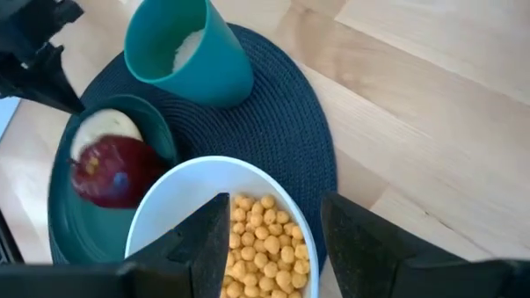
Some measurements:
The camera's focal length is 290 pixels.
To get to the teal plate at (89,228), must the cup move right or left in the picture?
=> left
To get to the red fruit at (119,167), must the cup move right or left in the picture?
=> left
vertically in the picture, does the cup go down or up to reach the teal plate at (89,228)?
=> down
If the gripper picked up the teal plate at (89,228), would it bring it closer to the camera or farther from the camera to place it at the cup?
=> closer
